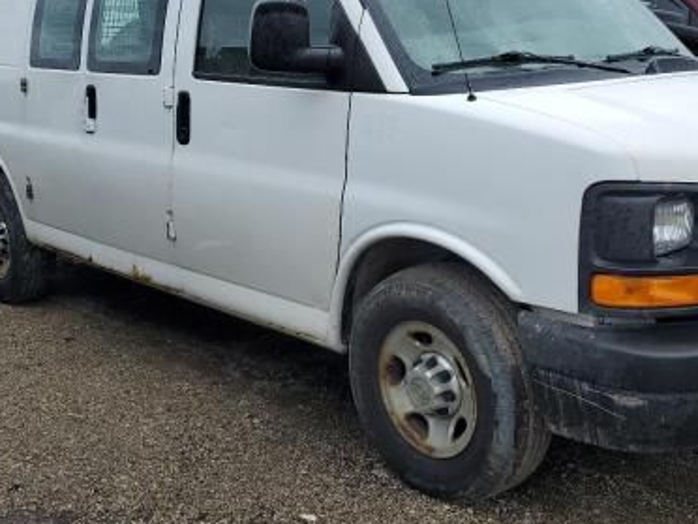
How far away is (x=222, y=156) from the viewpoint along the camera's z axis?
397cm

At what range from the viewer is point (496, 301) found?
3108mm

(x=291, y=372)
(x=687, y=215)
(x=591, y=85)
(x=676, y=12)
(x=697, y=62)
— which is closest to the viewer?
(x=687, y=215)

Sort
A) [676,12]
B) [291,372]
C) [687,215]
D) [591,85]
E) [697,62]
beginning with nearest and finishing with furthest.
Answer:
[687,215] < [591,85] < [697,62] < [291,372] < [676,12]

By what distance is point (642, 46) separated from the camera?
3.92 m

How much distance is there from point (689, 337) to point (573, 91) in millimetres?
886

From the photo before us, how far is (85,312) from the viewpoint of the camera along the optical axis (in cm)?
566

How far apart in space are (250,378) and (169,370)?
0.39m

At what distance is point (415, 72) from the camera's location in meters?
3.32

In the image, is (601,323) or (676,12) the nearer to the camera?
(601,323)

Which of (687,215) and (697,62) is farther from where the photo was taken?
(697,62)

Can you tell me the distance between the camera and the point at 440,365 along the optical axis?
3.28 m

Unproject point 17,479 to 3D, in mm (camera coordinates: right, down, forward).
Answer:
(-1143, 750, 3649)

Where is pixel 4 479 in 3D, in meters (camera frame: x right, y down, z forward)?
(-1.19, 0.75, 3.65)

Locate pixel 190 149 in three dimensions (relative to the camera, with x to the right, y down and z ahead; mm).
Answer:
(-636, -454, 4129)

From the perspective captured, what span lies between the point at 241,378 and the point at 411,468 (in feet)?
4.37

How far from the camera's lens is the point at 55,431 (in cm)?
406

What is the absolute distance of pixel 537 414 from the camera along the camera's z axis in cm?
306

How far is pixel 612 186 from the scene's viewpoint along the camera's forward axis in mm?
2750

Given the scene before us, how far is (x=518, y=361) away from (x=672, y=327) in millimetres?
459

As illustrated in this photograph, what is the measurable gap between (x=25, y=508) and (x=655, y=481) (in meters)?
2.11

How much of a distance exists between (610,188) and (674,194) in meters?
0.19
